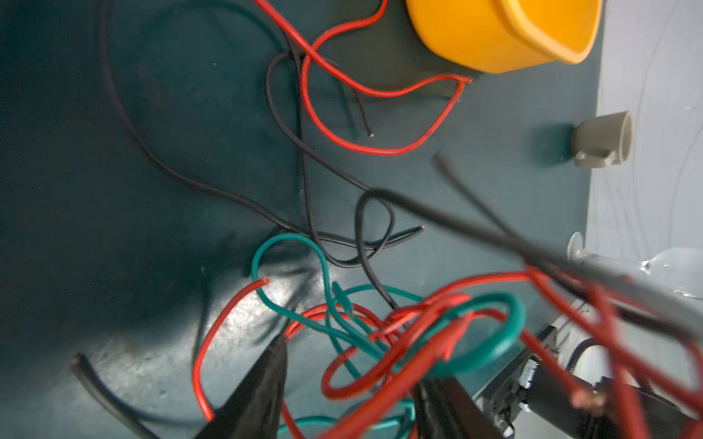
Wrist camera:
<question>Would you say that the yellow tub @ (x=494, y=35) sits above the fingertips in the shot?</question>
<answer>Yes.</answer>
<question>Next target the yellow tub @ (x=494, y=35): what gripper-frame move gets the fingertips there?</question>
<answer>88 millimetres to the right, then 109 millimetres up, then 107 millimetres forward.</answer>
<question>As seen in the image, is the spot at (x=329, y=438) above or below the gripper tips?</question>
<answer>Below.</answer>
